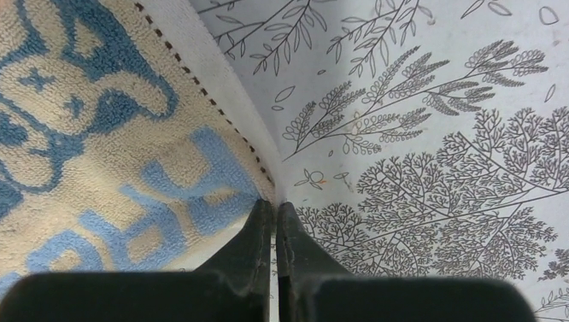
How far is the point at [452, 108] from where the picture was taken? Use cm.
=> Approximately 15.3 cm
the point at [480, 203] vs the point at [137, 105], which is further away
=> The point at [480, 203]
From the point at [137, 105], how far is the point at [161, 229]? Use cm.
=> Approximately 5.9 cm
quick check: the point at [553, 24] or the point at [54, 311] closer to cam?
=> The point at [54, 311]
